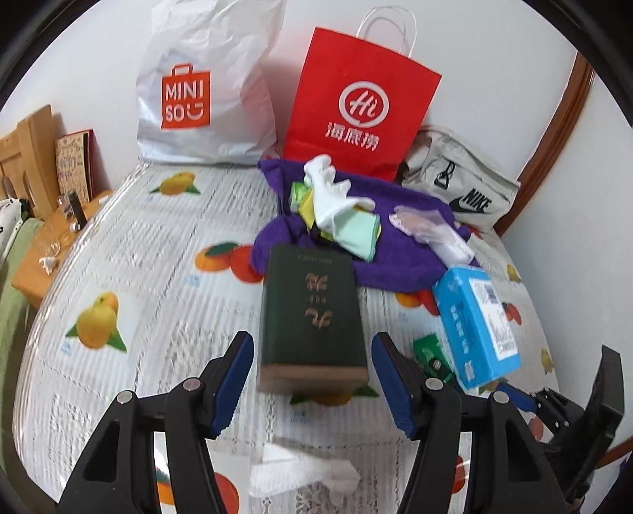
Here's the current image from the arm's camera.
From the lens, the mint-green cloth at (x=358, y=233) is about 286 mm away.
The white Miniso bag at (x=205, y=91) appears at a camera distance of 235 mm.
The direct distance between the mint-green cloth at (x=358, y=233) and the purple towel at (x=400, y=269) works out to 65 mm.
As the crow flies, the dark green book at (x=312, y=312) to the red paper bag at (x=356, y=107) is 353 mm.
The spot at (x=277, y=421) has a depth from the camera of 177 mm.
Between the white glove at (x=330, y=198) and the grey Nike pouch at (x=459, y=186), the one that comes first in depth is the white glove.
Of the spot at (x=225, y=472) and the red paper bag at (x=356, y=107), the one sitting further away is the red paper bag at (x=356, y=107).
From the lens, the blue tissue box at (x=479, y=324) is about 231 mm away.
